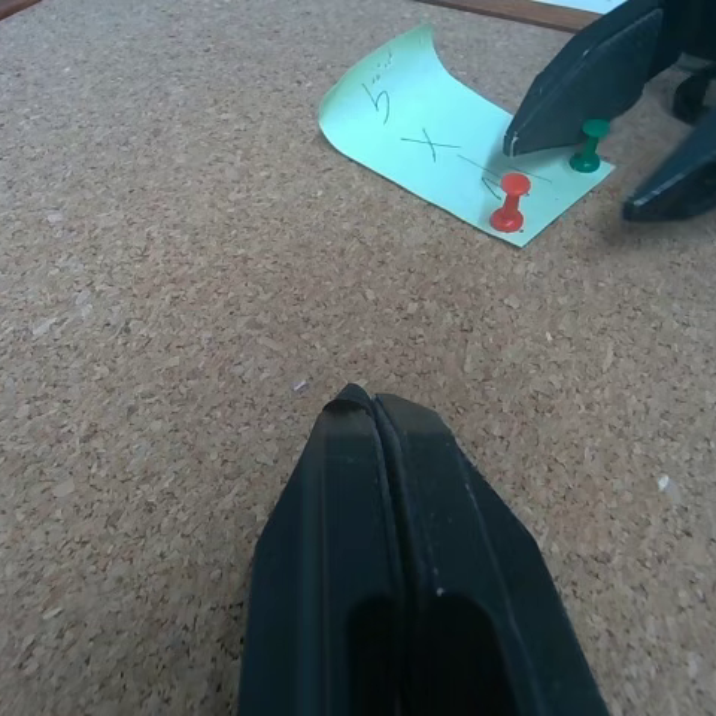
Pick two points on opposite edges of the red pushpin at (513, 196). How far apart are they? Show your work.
Actual size ~ 1.4 cm
Opposite edges: (503, 232), (520, 173)
Size in pixels = sqrt((520 - 503)**2 + (232 - 173)**2) = 61 px
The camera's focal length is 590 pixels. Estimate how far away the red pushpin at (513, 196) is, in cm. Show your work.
Depth = focal length * actual size / size in pixels = 590 * 1.4 / 61 = 13.5 cm
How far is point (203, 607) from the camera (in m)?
0.087
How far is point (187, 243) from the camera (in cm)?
13.7
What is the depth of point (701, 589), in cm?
9.0
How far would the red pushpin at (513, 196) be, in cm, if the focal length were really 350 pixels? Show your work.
Depth = focal length * actual size / size in pixels = 350 * 1.4 / 61 = 8.0 cm
